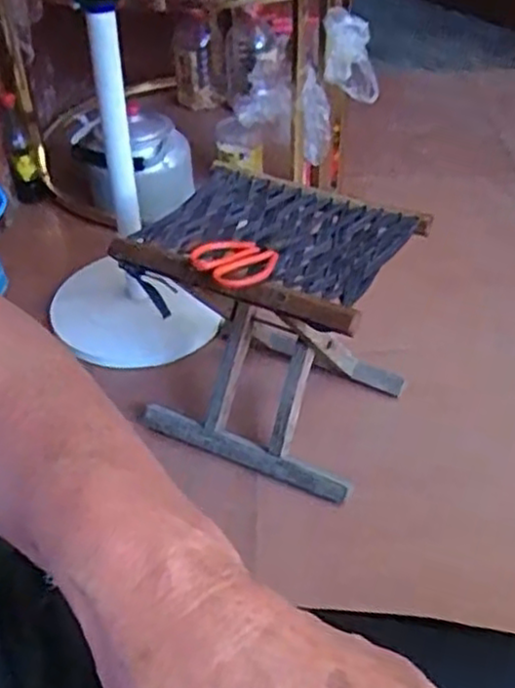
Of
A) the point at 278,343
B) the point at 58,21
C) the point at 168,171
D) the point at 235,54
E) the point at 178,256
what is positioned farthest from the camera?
the point at 235,54

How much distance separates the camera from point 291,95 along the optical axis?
127.7cm

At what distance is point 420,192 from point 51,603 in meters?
1.39

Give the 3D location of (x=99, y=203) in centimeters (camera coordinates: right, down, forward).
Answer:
(-30.7, -27.4, 140.6)

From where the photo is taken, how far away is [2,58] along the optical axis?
136.4 cm

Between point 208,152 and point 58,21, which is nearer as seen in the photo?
point 58,21

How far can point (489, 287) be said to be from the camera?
1.34 metres

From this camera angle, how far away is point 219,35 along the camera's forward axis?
1.73 m

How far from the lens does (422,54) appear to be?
238.4 cm

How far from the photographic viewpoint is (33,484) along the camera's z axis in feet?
0.83

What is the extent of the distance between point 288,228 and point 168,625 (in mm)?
719

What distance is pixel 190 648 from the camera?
0.20 meters

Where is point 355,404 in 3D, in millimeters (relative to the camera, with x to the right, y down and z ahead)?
(149, 92, 1090)

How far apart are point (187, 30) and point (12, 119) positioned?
0.52 metres

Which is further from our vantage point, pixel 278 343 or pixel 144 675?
pixel 278 343

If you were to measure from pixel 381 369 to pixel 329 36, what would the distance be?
559 mm

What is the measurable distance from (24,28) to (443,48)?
135.4 cm

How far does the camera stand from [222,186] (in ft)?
3.19

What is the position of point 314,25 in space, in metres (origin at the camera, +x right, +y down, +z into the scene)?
(0.093, -0.519, 1.164)

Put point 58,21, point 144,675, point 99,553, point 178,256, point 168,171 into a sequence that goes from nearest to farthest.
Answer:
1. point 144,675
2. point 99,553
3. point 178,256
4. point 168,171
5. point 58,21

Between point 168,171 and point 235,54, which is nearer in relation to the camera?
point 168,171

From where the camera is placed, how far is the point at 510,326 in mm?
1230

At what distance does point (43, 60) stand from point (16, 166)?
36.8 centimetres
